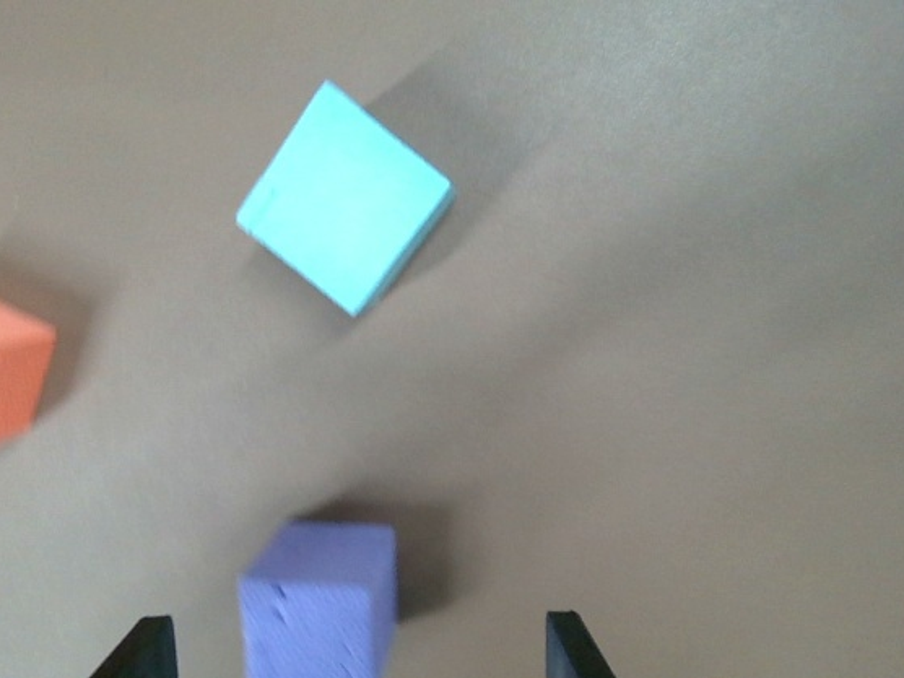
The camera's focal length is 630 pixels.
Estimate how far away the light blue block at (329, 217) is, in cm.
23.2
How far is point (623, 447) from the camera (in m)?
0.299
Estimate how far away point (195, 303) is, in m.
0.312
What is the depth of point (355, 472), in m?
0.321
